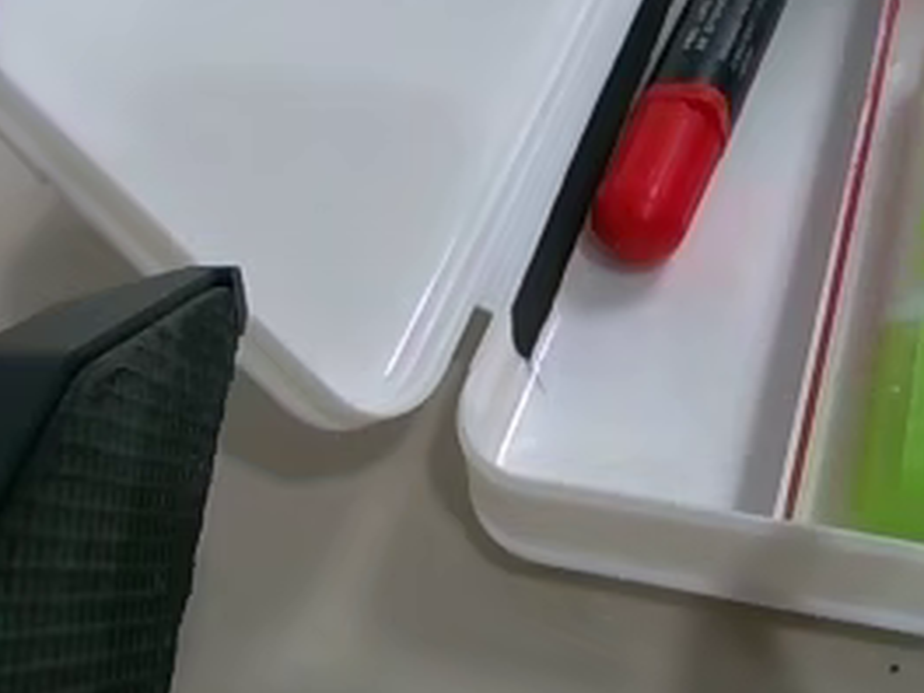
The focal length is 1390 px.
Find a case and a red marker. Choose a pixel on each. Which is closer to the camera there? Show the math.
Case: at (313, 5), depth ≈ 20.9 cm
Red marker: at (684, 117), depth ≈ 24.2 cm
Depths: 20.9 < 24.2
Closer: case
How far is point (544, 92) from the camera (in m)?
0.25
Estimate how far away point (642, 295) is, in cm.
23.5
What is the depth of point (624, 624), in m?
0.19
